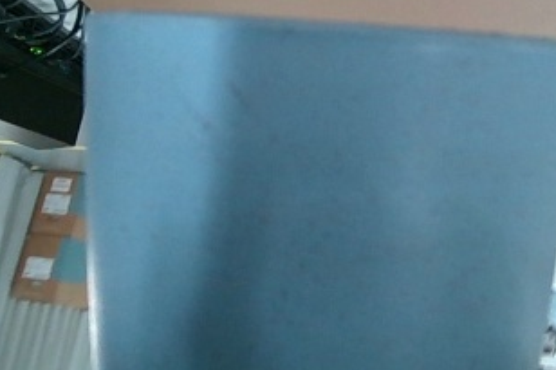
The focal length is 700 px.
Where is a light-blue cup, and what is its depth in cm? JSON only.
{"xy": [327, 204], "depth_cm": 9.2}
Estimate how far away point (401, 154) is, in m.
0.092
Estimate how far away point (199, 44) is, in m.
0.091
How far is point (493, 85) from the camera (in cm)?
9.4
